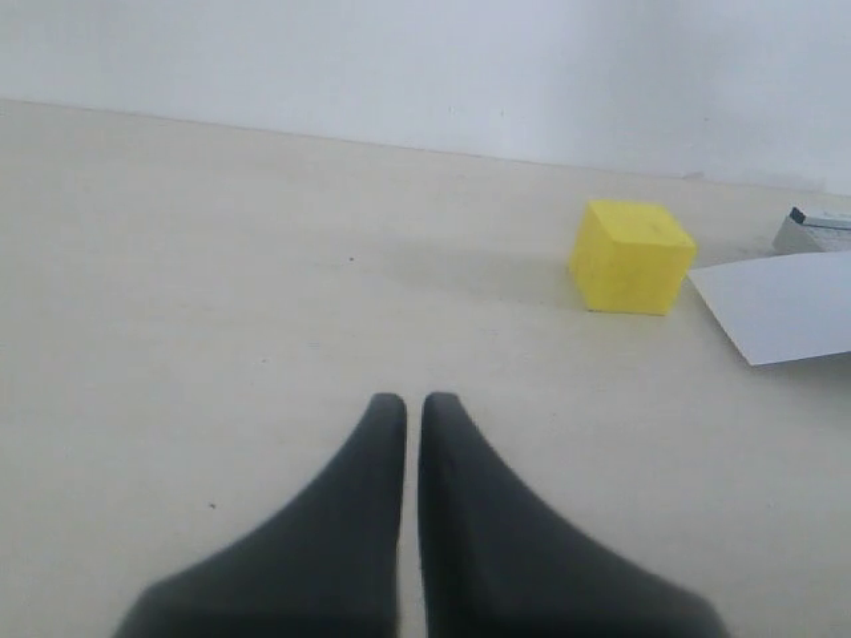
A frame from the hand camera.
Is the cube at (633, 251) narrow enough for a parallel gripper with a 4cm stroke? No.
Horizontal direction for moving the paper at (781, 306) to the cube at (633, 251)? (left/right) Left.
